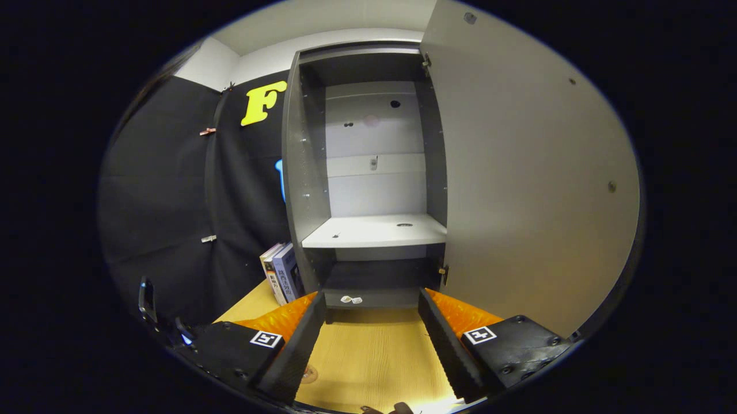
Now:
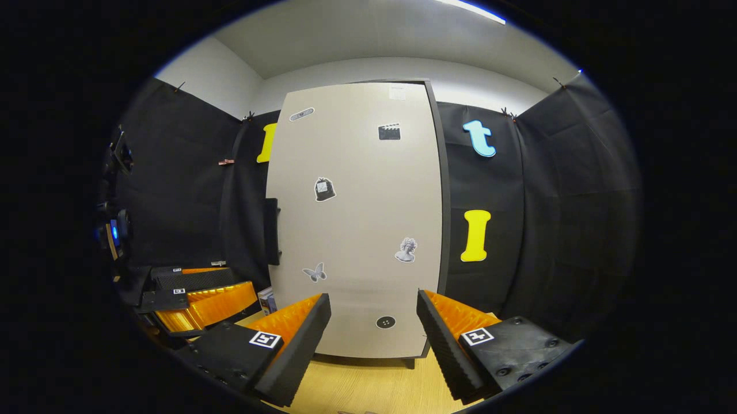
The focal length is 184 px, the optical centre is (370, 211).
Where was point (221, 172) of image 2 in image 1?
[203, 142]
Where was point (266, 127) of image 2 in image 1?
[249, 93]
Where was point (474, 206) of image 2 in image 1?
hidden
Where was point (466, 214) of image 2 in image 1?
hidden
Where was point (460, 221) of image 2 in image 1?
hidden
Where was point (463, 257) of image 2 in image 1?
hidden
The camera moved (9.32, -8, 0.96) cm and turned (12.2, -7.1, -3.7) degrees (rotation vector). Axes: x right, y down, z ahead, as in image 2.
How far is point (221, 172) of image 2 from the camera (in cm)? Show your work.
In image 1: (203, 142)
Lens distortion: too large to triangulate
Depth ≈ 93.6 cm
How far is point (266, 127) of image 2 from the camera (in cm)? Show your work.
In image 1: (249, 93)
Lens distortion: too large to triangulate
Depth ≈ 100.6 cm
